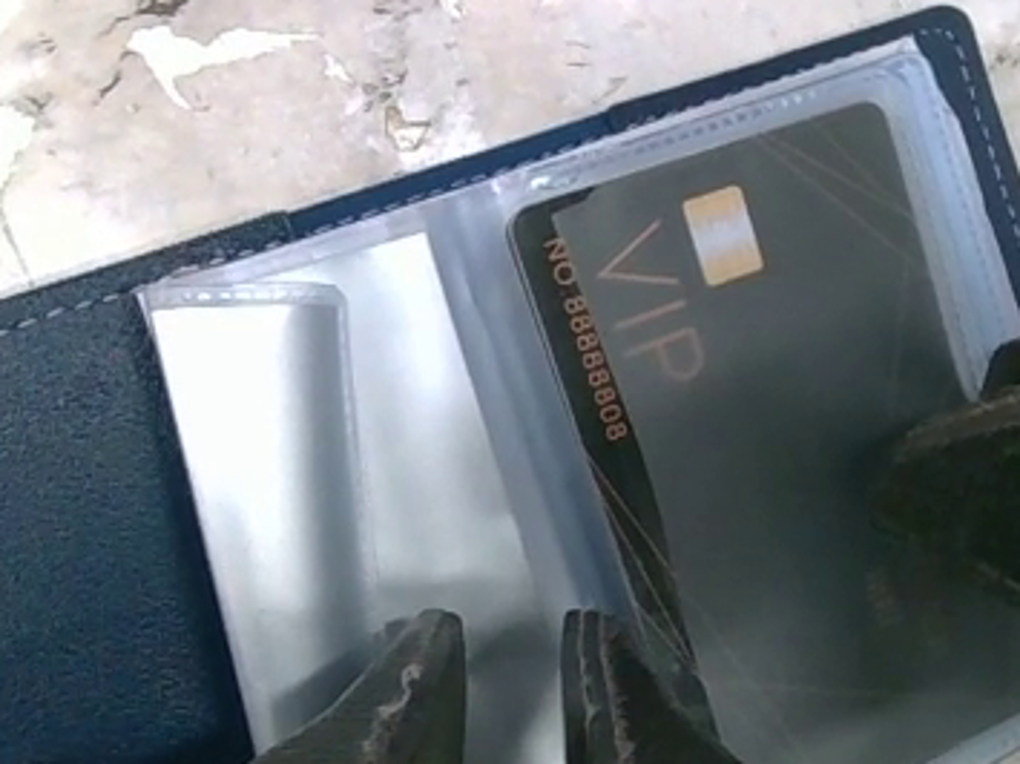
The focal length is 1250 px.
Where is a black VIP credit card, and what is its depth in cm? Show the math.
Position in the image: (731, 268)
Opposite edges: (692, 160), (873, 702)
Span in the image = sqrt((873 - 692)^2 + (702 - 160)^2) = 571 px
Actual span ≈ 8.0 cm
Distance from the camera = focal length * actual span / span in the image = 1250 * 8.0 / 571 = 17.5 cm
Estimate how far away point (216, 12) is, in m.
0.145
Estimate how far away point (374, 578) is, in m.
0.151
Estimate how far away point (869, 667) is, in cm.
17.7
